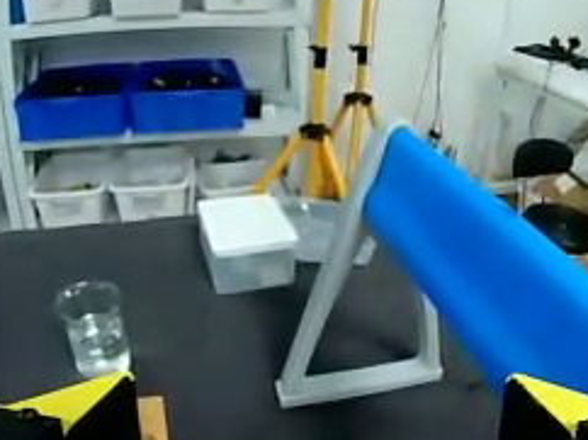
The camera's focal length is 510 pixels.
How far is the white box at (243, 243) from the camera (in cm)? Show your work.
Physical size ≈ 11.2 cm
Edges: (202, 249), (296, 236)
Size in pixels = √((296 - 202)² + (249 - 236)²) = 95 px
Depth = focal length · physical size / size in pixels = 510 · 11.2 / 95 = 60.1 cm
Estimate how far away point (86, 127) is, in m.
1.665
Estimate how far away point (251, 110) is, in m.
1.958
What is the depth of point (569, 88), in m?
1.992
